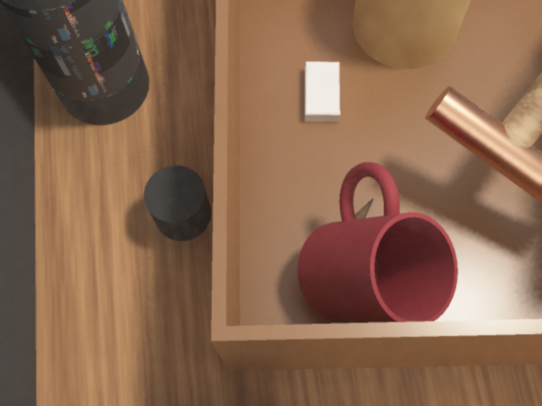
(1) what is distance of the spot at (x=99, y=240) to the camera
Solution: About 52.2 cm
(2) Figure out whether the spot at (x=419, y=352) or the spot at (x=315, y=36) is nearer the camera.
Solution: The spot at (x=419, y=352)
(3) what is distance of the cylinder near (x=178, y=202) to the camera
Solution: About 48.6 cm
